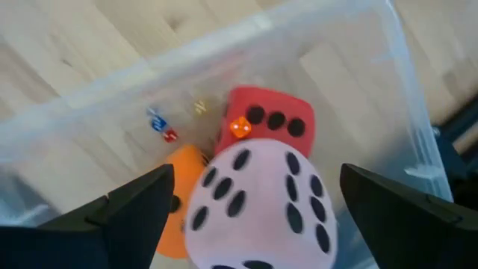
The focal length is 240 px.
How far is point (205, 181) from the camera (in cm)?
18.6
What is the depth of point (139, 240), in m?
0.08
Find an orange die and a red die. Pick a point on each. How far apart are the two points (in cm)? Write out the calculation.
Orange die: pixel (241, 128), depth ~ 20.5 cm
Red die: pixel (278, 113), depth ~ 20.8 cm
Difference in the image plane ~ 3.4 cm
Depth difference = 20.8 - 20.5 = 0.3 cm
Distance = sqrt(difference in the image plane**2 + depth difference**2) = sqrt(3.4**2 + 0.3**2) = 3.4 cm
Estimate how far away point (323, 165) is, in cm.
31.3
